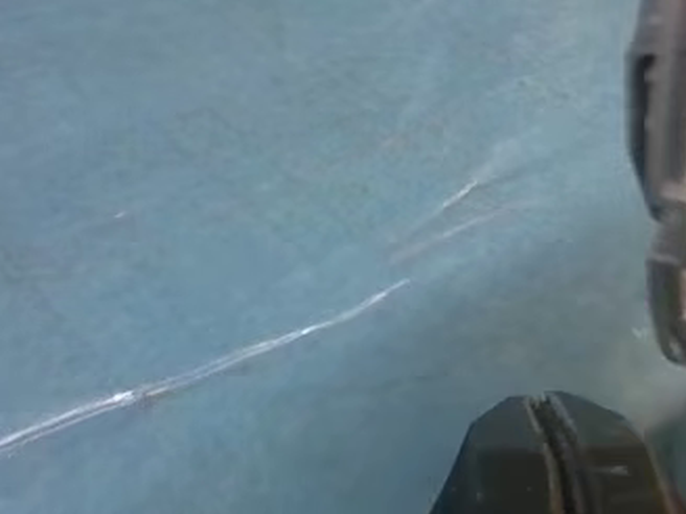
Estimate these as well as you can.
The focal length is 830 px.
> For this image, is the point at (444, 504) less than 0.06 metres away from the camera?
Nope
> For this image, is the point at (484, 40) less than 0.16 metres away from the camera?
Nope
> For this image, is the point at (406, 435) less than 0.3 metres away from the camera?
Yep
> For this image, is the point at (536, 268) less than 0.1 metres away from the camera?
Nope
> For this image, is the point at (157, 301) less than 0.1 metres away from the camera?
Nope
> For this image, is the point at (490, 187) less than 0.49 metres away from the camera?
Yep
